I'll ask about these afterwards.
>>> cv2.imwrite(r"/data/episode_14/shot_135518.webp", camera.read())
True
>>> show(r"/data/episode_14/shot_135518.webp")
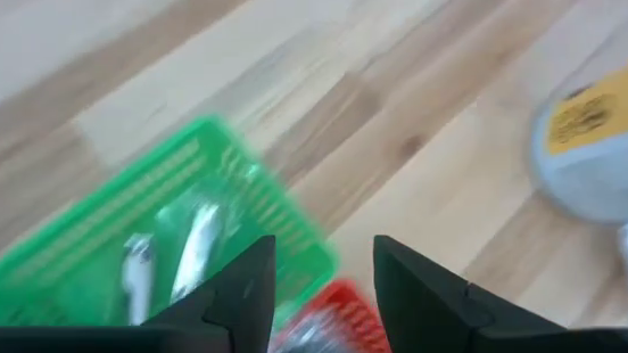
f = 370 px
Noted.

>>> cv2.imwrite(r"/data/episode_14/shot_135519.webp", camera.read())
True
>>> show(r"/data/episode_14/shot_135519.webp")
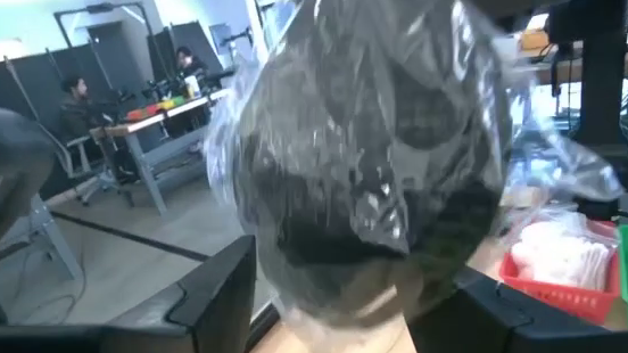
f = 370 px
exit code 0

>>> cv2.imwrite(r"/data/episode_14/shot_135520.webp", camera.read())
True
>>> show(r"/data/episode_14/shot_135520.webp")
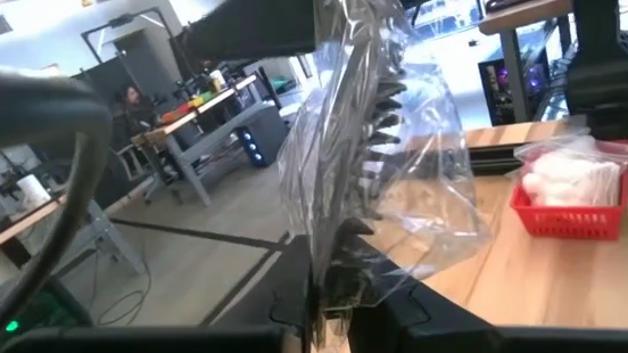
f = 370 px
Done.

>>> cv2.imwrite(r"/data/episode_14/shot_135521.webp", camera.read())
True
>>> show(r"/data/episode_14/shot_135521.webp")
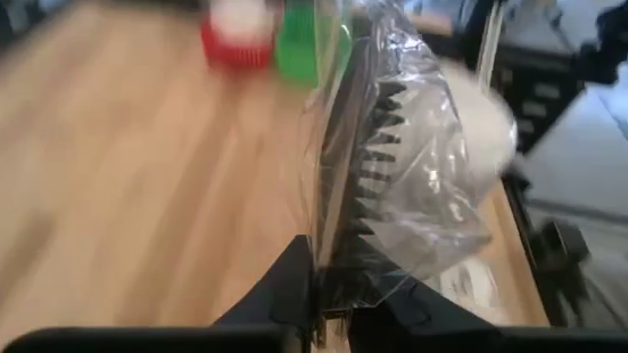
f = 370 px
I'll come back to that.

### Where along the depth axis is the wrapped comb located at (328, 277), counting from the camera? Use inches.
The depth of the wrapped comb located at (328, 277) is 3 in.

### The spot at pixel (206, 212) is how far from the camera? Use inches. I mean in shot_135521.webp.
Measured from the camera, the spot at pixel (206, 212) is 16 in away.

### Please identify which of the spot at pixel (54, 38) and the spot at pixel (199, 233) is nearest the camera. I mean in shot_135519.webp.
Weighing the spot at pixel (54, 38) against the spot at pixel (199, 233) for camera distance, the nearer is the spot at pixel (199, 233).

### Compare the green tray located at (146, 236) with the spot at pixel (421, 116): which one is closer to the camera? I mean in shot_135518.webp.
Depth-wise, of the green tray located at (146, 236) and the spot at pixel (421, 116), the nearer is the green tray located at (146, 236).

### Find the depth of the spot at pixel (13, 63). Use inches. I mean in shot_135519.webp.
The distance between the lens and the spot at pixel (13, 63) is 139 in.

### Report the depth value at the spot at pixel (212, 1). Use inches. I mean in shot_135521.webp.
Looking through the camera, the spot at pixel (212, 1) is about 23 in away.

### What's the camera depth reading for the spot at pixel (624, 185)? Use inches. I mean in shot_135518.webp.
The camera depth at the spot at pixel (624, 185) is 10 in.

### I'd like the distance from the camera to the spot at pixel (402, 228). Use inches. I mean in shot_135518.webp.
From the look of it, the spot at pixel (402, 228) is 11 in from the camera.

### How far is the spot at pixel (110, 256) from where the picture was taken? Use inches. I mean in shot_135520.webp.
The distance between the camera and the spot at pixel (110, 256) comes out to 139 in.

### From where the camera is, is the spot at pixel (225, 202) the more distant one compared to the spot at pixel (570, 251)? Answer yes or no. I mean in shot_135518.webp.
no

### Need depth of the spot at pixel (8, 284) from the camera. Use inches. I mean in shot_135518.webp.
The spot at pixel (8, 284) lies at roughly 7 in from the camera.

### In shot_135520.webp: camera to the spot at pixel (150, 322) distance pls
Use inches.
Measured from the camera, the spot at pixel (150, 322) is 91 in away.

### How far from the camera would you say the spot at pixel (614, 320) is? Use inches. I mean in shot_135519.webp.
From the look of it, the spot at pixel (614, 320) is 17 in from the camera.

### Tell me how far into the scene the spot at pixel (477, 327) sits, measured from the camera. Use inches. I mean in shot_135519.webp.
Seen from the camera, the spot at pixel (477, 327) lies at a depth of 3 in.

